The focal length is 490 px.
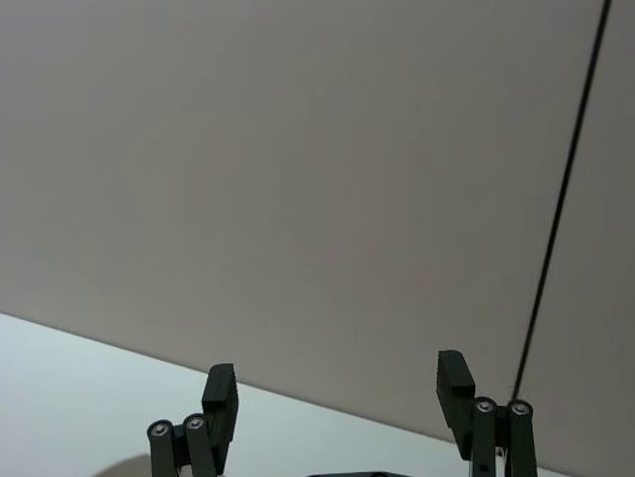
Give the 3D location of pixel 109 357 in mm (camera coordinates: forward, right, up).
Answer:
(597, -250, -143)

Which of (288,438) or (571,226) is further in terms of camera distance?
(288,438)

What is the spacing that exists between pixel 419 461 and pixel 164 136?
0.427m

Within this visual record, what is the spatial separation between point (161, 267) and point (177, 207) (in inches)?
3.18

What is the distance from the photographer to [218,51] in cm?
46.0

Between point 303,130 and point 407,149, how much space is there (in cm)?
9.9

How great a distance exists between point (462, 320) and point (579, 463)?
187mm

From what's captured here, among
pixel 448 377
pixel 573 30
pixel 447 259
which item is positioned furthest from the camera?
pixel 447 259

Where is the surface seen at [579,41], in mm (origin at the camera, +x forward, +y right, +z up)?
(360, 199, 149)

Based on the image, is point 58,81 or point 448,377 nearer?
point 448,377

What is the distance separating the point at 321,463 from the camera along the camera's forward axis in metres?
0.497

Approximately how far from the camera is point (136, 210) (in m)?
0.555

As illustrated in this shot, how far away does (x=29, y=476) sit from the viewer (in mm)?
461

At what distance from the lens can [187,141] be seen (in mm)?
503

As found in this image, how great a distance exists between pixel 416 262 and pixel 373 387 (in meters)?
0.155

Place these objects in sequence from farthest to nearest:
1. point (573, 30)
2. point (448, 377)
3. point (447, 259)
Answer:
point (447, 259) > point (573, 30) > point (448, 377)

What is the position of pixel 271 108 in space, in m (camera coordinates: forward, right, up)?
(0.462, -0.043, 0.123)

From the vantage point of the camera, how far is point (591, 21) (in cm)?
35.3

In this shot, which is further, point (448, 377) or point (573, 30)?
point (573, 30)

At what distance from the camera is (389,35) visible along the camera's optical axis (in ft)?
1.327

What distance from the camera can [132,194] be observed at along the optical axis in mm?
548

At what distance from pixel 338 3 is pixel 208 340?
1.285ft

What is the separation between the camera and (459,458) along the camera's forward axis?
50.8 cm
